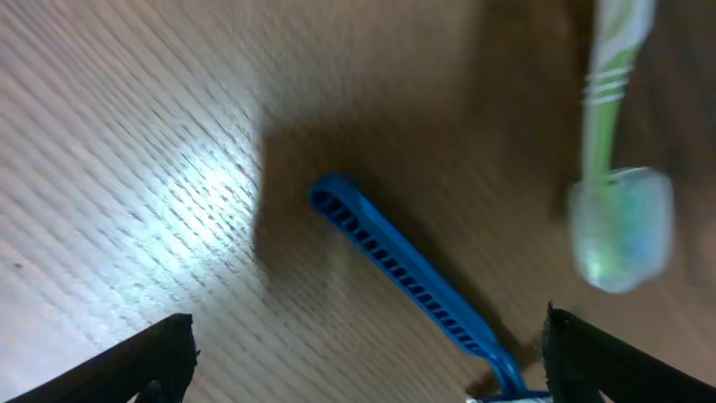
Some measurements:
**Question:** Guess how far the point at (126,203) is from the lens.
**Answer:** ~0.115 metres

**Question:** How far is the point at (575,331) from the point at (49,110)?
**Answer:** ~0.152 metres

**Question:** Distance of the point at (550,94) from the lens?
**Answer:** ~0.110 metres

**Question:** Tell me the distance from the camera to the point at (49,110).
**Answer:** ~0.106 metres

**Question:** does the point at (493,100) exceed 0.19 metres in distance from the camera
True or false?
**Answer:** false

